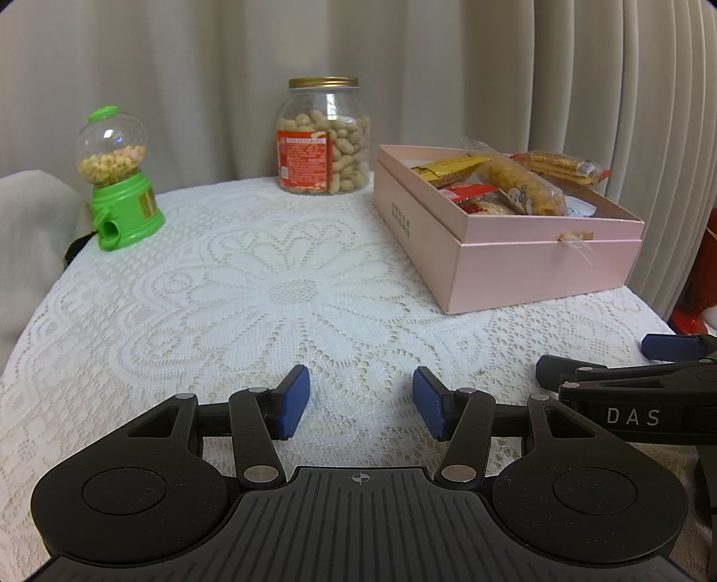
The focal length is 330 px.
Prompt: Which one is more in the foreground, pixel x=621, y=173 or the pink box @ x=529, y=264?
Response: The pink box @ x=529, y=264

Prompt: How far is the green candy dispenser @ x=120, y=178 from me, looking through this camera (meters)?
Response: 0.263 m

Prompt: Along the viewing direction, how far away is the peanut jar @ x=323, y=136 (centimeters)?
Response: 34.2 cm

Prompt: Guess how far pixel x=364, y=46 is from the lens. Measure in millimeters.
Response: 374 mm

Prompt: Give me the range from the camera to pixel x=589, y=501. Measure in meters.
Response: 0.044 m

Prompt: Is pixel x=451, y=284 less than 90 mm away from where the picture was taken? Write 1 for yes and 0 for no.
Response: 0

